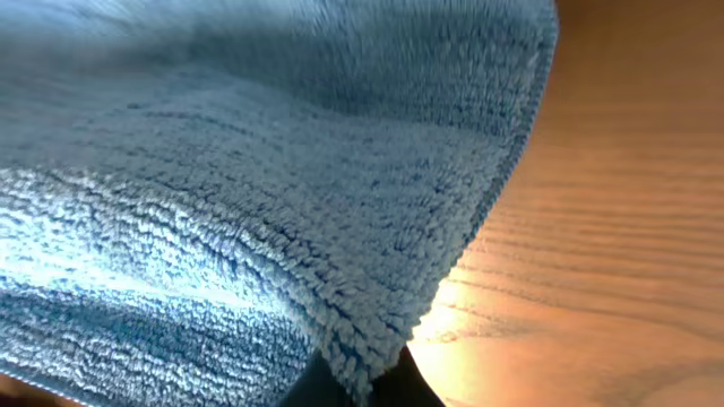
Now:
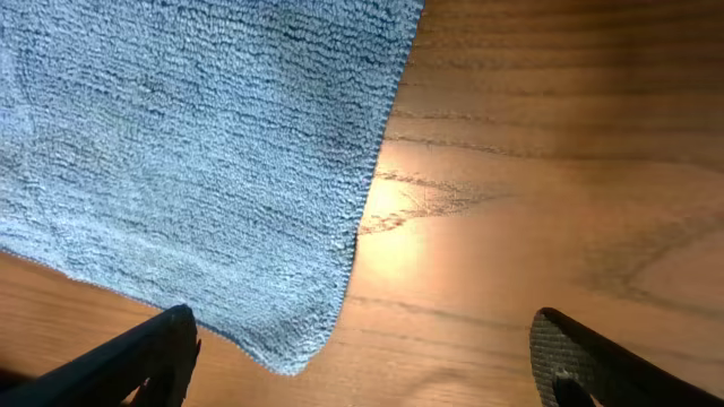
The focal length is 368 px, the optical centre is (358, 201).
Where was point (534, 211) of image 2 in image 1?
[560, 344]
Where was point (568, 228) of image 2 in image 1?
[586, 359]
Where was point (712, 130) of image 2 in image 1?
[690, 307]
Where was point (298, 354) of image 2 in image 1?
out of view
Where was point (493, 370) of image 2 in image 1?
out of view
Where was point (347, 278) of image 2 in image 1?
hidden
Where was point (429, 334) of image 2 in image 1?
out of view
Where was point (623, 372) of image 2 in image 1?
on the gripper
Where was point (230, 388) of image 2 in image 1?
out of view
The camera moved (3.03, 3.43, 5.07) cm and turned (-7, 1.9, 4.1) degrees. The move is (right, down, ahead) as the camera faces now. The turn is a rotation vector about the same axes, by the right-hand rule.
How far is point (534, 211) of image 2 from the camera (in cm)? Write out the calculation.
In image 1: (560, 344)
Lens distortion: small
Without the rotation = (560, 344) rotated by (7, -1.9, -4.1) degrees = (545, 279)
Shift in y = 279 - 211 = 68 px
Pixels from centre = 279 - 201 = 78 px
Depth = (focal length * move down - pixels from centre * move ahead) / shift = (368 * 3.43 - 78 * 5.07) / 68 = (1262.24 - 395.46) / 68 = 866.78 / 68 = 12.7 cm
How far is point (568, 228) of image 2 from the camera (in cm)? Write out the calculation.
In image 1: (586, 359)
Lens distortion: small
Without the rotation = (586, 359) rotated by (7, -1.9, -4.1) degrees = (569, 291)
Shift in y = 291 - 228 = 63 px
Pixels from centre = 291 - 201 = 90 px
Depth = (focal length * move down - pixels from centre * move ahead) / shift = (368 * 3.43 - 90 * 5.07) / 63 = (1262.24 - 456.3) / 63 = 805.94 / 63 = 12.8 cm
